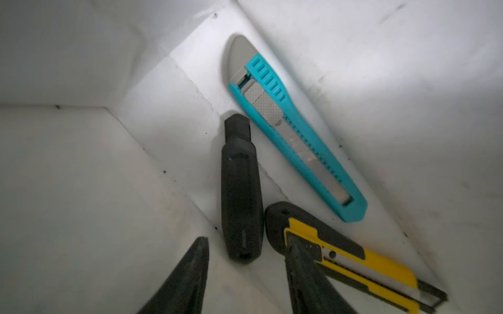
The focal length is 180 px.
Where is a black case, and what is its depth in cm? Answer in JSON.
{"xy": [241, 194], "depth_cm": 12.3}
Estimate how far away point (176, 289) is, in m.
0.06
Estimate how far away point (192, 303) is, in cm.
7.7
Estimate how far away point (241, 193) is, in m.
0.12
